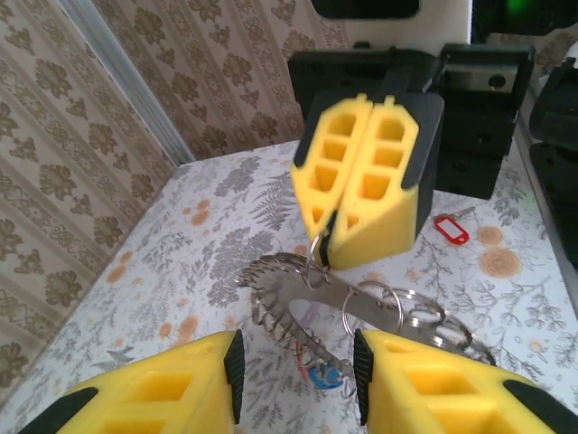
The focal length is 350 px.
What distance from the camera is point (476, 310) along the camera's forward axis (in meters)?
0.353

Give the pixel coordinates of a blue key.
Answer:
(321, 374)

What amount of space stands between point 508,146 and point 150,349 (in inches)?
19.03

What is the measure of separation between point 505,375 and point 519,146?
1.708ft

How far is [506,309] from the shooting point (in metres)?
0.342

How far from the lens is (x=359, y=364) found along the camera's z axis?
0.087 meters

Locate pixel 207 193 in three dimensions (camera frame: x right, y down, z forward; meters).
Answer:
(-0.176, -0.051, 0.731)

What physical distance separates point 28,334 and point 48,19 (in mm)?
573

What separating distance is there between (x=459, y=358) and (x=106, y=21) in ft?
2.904

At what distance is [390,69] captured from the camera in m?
0.142

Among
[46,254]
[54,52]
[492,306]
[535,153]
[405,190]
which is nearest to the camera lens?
[405,190]

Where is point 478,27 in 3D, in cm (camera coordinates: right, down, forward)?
(10.4, -10.6, 19.4)

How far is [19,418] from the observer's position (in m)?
0.475

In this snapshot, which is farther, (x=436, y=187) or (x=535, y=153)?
(x=535, y=153)

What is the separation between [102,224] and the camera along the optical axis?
2.352 ft

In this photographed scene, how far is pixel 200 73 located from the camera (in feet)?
2.480

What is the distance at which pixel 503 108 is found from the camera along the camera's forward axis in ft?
0.475

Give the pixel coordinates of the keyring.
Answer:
(348,303)

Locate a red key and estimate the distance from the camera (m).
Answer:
[452, 229], 0.432 m

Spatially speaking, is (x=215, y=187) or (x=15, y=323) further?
(x=215, y=187)
